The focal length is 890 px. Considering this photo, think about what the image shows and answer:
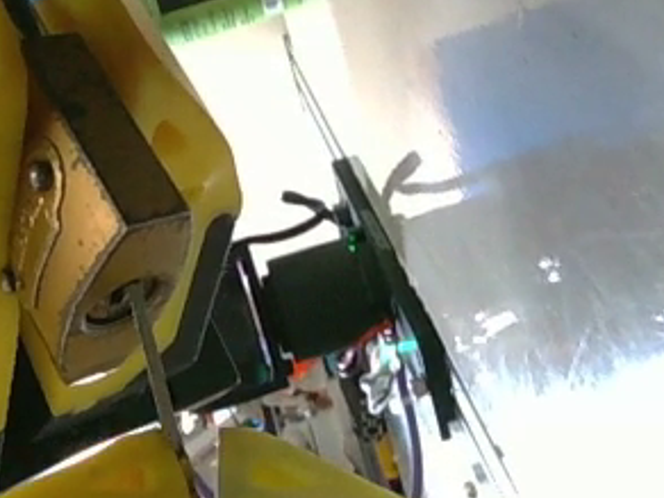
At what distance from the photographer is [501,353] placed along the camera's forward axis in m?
0.29

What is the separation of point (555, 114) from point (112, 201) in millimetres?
111

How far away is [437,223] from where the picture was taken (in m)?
0.33

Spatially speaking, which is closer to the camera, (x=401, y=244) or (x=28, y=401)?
(x=28, y=401)

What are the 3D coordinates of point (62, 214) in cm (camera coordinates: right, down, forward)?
(-2.6, -0.3, 8.5)

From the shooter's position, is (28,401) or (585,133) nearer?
(28,401)

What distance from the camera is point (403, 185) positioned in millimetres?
375

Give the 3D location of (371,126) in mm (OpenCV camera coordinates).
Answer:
(17, -57, 412)

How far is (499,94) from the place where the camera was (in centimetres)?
20.2

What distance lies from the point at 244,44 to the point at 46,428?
659 mm

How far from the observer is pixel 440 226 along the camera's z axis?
0.32 meters

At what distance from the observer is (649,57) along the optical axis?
0.415 feet

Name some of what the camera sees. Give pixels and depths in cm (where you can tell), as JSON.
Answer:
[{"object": "brass padlock", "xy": [87, 249], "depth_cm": 8.3}, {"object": "thin silvery key", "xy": [158, 371]}]

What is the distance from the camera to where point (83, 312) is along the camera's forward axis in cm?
8.9

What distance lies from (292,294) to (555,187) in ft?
1.07

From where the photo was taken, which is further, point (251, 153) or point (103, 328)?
point (251, 153)

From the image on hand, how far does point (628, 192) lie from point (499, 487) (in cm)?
25.3

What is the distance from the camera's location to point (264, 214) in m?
0.86
